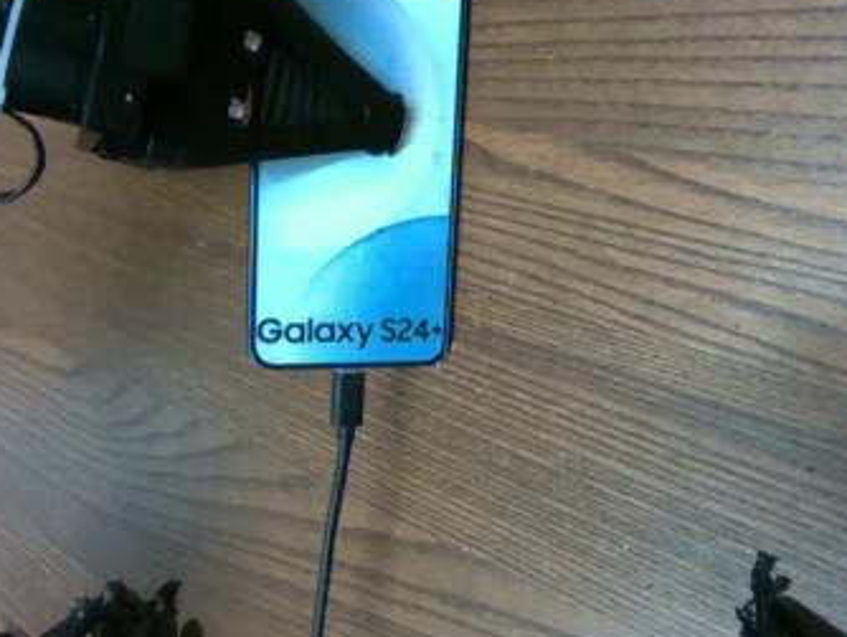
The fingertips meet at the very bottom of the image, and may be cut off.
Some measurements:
In the left-right direction, the phone @ (351, 288) is displaced from the claw by 4.4cm left.
The forward offset of the phone @ (351, 288) from the gripper's fingertips along the approach axis is 21.4cm.
